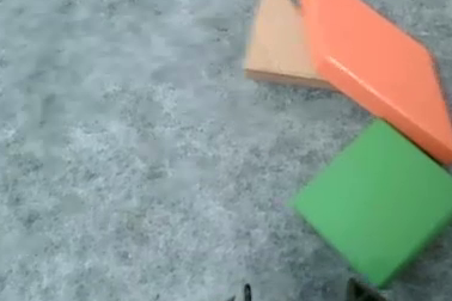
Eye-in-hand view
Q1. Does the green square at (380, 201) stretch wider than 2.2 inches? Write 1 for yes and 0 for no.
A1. 0

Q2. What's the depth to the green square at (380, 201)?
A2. Approximately 13.9 centimeters.

